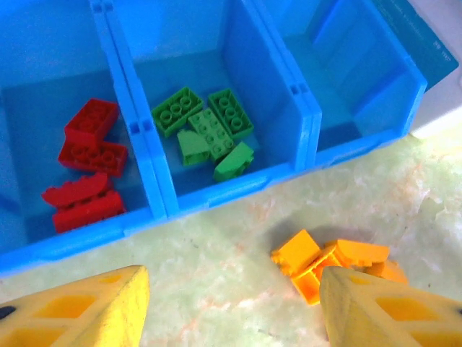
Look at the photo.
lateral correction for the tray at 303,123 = right
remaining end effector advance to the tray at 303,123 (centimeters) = 18.9
